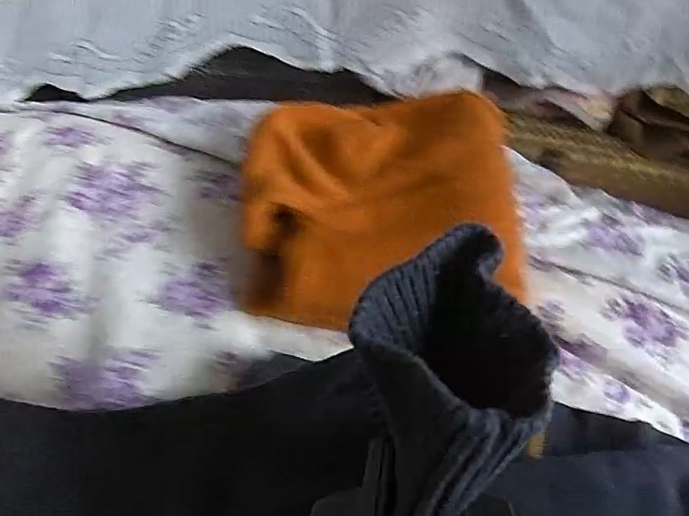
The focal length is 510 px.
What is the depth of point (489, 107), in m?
0.358
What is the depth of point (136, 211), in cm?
31.0
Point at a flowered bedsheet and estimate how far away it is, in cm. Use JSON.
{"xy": [55, 251], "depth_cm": 26.6}
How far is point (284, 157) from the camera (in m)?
0.310
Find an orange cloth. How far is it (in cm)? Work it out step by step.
Location: (344, 192)
Endpoints: (243, 221), (514, 203)
Apparent size = sqrt((514 - 243)^2 + (221 - 203)^2) = 272 px
Actual size: about 16.1 cm
Depth = focal length * actual size / apparent size = 510 * 16.1 / 272 = 30.2 cm
